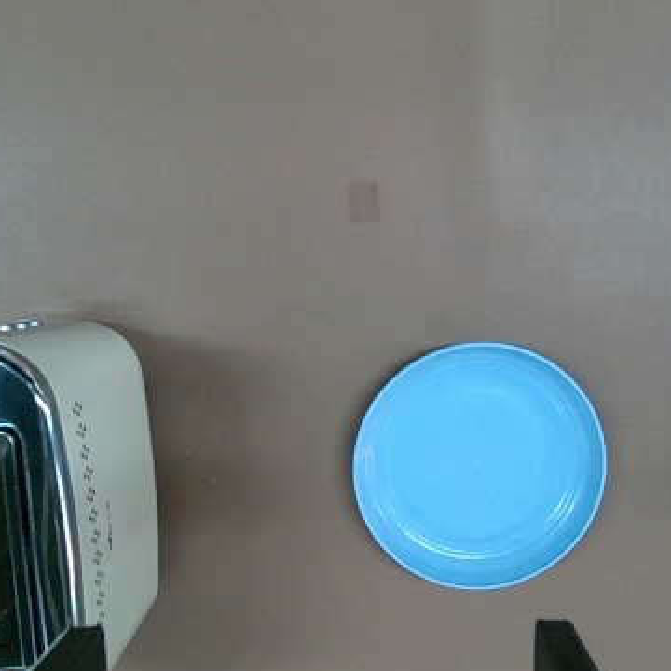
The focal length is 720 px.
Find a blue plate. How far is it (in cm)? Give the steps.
Pixel: (479, 459)
Edges: (355, 465), (604, 465)
Size in pixels = 604 - 355 = 249 px
Actual size: about 19.7 cm
Depth = focal length * actual size / size in pixels = 720 * 19.7 / 249 = 57.0 cm
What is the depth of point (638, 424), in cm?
58.5
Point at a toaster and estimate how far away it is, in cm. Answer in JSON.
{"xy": [15, 420], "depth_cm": 38.9}
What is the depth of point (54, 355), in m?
0.43
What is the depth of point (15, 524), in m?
0.40
